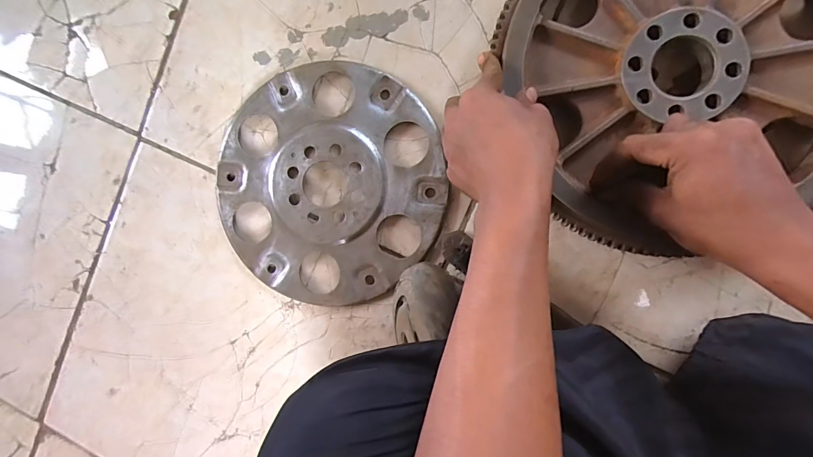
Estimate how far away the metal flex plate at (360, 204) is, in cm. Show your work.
Edges: (333, 61), (333, 306)
Physical span ≈ 26.9 cm
Apparent span = 306 − 61 = 245 px
Focal length ≈ 380 px
Depth = focal length × physical span ÷ apparent span = 380 × 26.9 ÷ 245 = 41.7 cm
